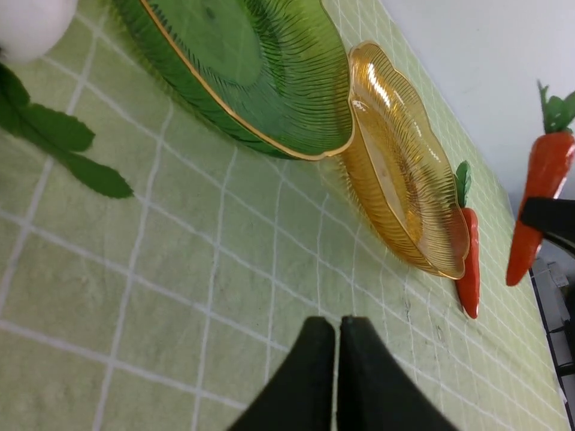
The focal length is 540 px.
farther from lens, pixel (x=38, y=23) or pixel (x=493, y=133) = Pixel (x=493, y=133).
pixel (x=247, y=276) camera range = 12.0 inches.
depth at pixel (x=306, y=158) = 13.0 inches.
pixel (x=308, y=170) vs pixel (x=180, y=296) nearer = Pixel (x=180, y=296).
